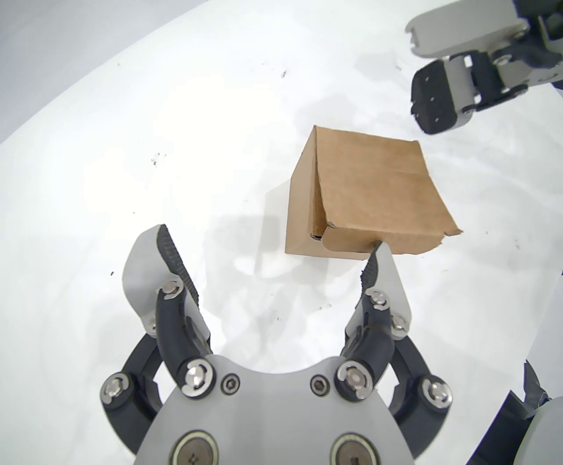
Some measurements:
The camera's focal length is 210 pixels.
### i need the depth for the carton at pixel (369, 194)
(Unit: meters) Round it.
about 0.12 meters

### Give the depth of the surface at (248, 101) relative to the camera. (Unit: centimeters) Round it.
about 23 centimeters

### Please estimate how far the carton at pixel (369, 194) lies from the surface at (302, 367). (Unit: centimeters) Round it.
about 16 centimeters

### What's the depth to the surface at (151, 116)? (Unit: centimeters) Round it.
about 21 centimeters

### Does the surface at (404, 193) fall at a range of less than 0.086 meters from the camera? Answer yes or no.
no

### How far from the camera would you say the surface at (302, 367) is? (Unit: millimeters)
about 189 millimeters

